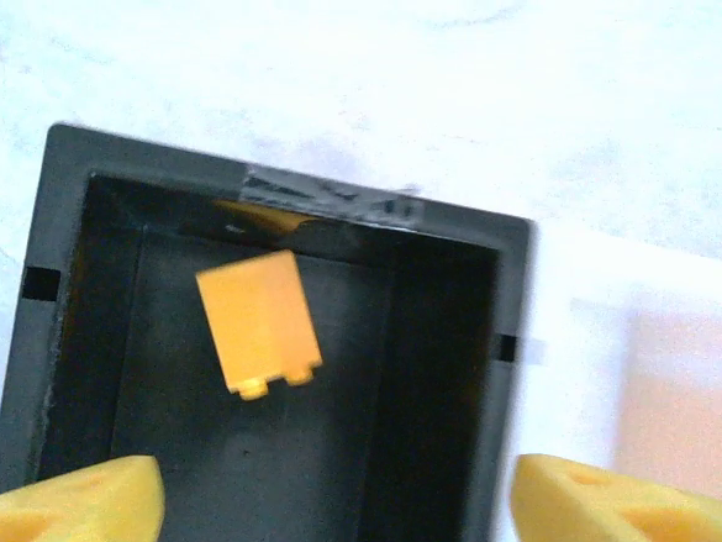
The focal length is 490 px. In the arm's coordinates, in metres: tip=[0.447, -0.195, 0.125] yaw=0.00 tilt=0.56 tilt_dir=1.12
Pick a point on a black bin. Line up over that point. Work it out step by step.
Black bin: pixel (67, 371)
Going straight down, the gripper lands at: (265, 400)
Gap right in the image ~ -0.055 m
Gap up in the image ~ 0.020 m
Image right, in the arm's axes = (cos(yaw), sin(yaw)) = (cos(0.00), sin(0.00)) = (1.000, 0.000)
Image up, in the arm's axes = (-sin(yaw), cos(yaw)) = (0.000, 1.000)
Move = gap right * image right + gap up * image up = -0.055 * (1.000, 0.000) + 0.020 * (0.000, 1.000) = (-0.055, 0.020) m
New position = tip + move = (0.447, -0.195) + (-0.055, 0.020) = (0.392, -0.175) m
Length of the move = sqrt((-0.055)**2 + 0.020**2) = 0.059 m
Lined up to begin with (within 0.02 m)? 0.059 >= 0.02, so no
